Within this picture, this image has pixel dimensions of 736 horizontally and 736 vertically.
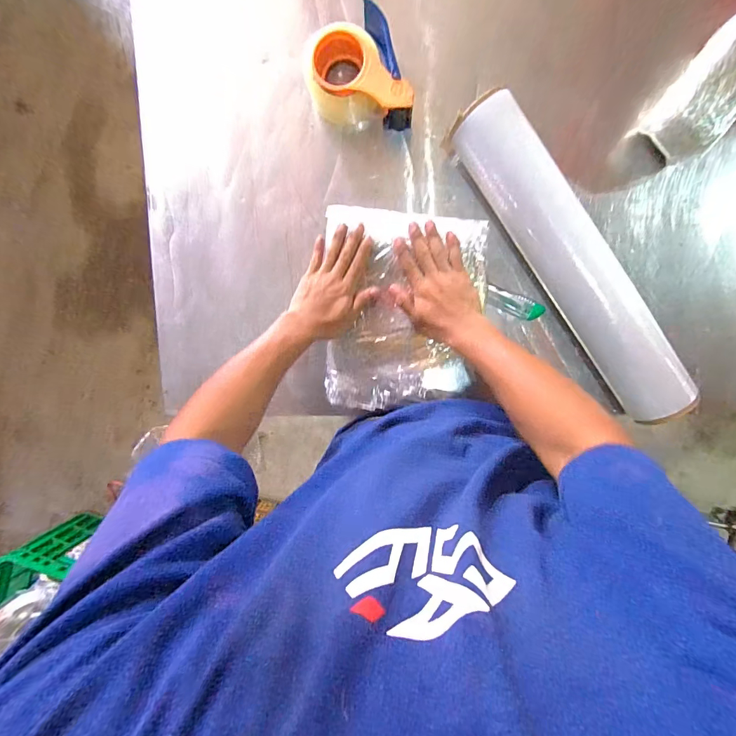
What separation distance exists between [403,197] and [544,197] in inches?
8.16

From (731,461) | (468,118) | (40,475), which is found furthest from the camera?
(40,475)

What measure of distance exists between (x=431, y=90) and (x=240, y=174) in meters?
0.326

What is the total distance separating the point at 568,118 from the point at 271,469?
130.4 centimetres

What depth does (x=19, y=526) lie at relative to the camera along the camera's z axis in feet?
4.822

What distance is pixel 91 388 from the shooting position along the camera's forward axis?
1522 mm

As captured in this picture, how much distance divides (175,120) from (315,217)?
10.39 inches

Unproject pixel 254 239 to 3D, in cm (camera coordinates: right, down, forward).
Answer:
(-18.5, -20.9, 64.2)

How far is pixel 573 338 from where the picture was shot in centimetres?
59.9

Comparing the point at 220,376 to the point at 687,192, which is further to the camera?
the point at 687,192

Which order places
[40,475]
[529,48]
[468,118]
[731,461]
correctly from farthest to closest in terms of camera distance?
[40,475]
[731,461]
[529,48]
[468,118]

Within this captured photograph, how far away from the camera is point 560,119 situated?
0.588 m

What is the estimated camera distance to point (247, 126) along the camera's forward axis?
635 mm

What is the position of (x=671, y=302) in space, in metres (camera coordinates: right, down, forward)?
(0.488, -0.104, 0.609)

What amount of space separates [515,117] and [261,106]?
1.282 feet

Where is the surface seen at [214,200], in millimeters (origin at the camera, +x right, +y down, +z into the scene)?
(-250, -272, 644)

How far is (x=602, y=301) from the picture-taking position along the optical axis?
538 millimetres

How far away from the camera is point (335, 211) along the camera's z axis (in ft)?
1.945

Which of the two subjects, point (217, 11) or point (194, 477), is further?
point (217, 11)

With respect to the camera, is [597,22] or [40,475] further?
[40,475]

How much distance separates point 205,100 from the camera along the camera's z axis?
0.630m

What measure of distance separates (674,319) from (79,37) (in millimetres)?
1865

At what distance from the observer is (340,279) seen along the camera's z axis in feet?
1.890
